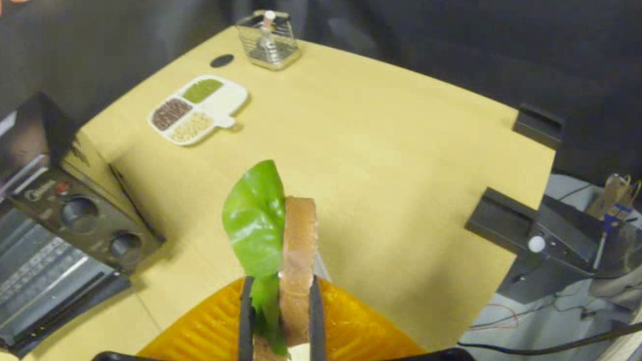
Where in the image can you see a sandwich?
(295,269)

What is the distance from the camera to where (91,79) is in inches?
20.83

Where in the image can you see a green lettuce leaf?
[256,220]

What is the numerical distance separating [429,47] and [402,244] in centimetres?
72.4

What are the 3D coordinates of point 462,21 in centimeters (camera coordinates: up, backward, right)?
(44.3, -65.7, 37.5)

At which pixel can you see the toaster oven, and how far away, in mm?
[27, 250], 294 mm

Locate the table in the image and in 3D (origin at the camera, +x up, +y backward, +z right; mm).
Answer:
(392, 152), at (38, -389, 89)

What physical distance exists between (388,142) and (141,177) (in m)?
0.36

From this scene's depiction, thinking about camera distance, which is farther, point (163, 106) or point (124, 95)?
point (124, 95)

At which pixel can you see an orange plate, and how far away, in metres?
(358,333), 0.096 metres

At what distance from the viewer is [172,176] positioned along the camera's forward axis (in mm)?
421

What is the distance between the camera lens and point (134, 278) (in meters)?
0.31

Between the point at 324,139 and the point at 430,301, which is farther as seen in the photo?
the point at 324,139

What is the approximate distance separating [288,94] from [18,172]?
1.369 ft

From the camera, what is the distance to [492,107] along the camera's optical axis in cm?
41.2

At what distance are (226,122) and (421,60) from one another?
2.134 ft

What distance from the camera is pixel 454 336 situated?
0.737 feet

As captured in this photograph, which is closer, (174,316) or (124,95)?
(174,316)

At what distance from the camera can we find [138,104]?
22.44 inches

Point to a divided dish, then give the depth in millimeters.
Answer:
(196, 110), 478 millimeters

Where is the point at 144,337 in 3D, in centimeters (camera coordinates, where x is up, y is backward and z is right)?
(-19.8, -26.4, -17.8)

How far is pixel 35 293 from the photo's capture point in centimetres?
25.9

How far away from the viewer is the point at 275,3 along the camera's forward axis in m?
0.80
